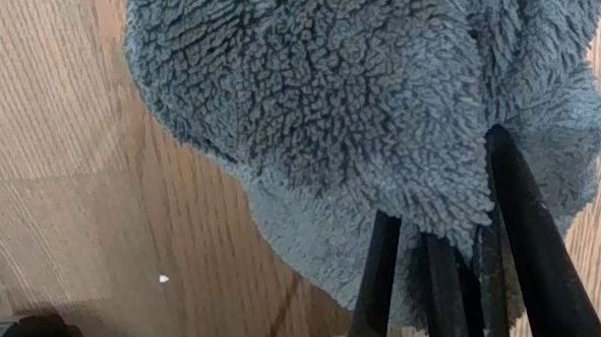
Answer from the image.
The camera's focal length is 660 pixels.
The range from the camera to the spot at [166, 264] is 21.0 in.
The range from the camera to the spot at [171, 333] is 22.0 in.
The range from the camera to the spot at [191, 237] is 20.5 in.
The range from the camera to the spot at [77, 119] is 19.4 in.
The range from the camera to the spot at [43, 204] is 20.7 in.
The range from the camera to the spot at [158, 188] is 19.9 in.
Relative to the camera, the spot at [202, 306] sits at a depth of 21.4 in.
